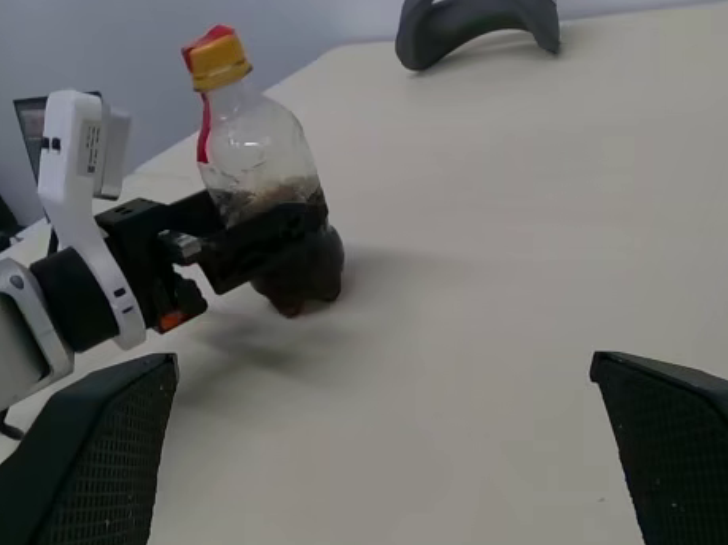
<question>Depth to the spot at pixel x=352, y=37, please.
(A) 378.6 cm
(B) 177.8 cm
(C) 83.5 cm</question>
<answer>(C)</answer>
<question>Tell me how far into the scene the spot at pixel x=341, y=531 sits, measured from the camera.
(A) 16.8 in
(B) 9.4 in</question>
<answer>(B)</answer>
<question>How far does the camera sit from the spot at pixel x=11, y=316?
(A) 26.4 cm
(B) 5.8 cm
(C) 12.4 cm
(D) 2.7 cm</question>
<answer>(A)</answer>
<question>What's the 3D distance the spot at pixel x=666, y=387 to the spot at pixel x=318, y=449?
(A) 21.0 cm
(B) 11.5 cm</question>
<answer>(A)</answer>
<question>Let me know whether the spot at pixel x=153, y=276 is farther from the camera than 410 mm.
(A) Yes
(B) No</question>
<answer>(B)</answer>
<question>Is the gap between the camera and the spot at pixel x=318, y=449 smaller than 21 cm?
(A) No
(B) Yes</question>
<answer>(A)</answer>
